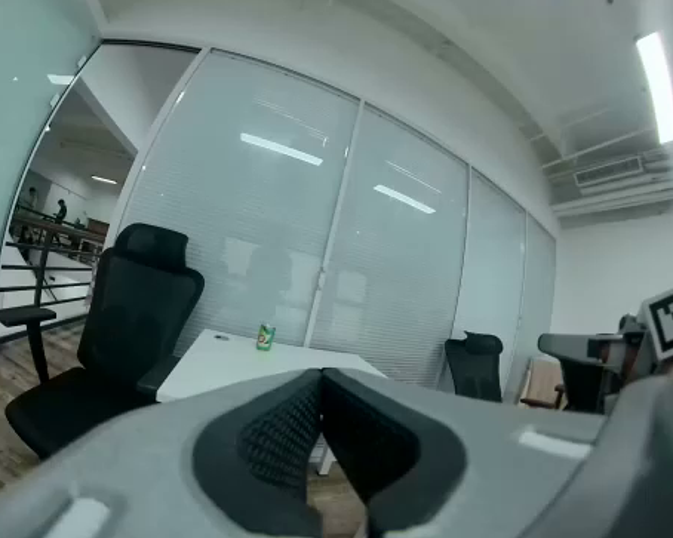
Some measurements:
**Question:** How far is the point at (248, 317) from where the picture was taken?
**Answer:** 1.06 metres

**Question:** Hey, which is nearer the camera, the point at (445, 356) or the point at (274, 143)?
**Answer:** the point at (274, 143)

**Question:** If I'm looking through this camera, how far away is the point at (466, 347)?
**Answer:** 1.40 metres

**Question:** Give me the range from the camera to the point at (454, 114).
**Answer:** 1.73 metres

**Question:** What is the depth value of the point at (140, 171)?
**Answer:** 0.84 metres

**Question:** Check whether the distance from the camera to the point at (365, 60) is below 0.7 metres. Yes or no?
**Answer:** no

